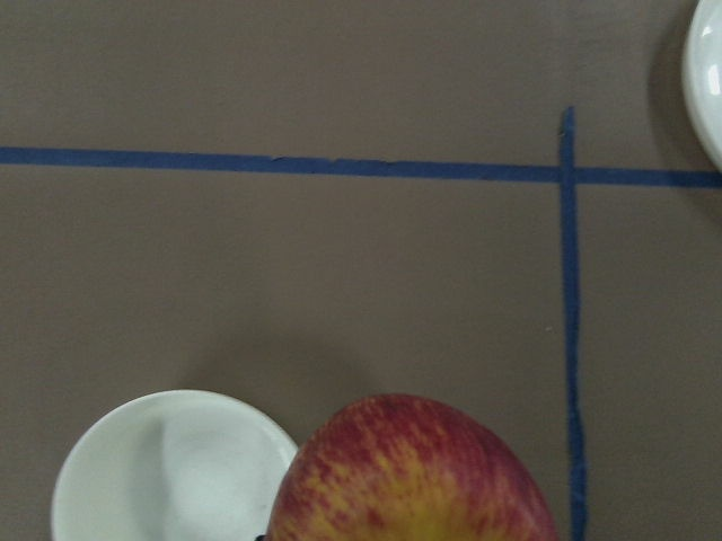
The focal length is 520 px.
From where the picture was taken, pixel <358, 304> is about 28.8 cm away.
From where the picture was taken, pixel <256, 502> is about 27.1 cm away.
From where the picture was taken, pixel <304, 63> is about 29.9 cm away.
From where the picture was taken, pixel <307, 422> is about 28.0 cm away.
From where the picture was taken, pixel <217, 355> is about 28.5 cm away.
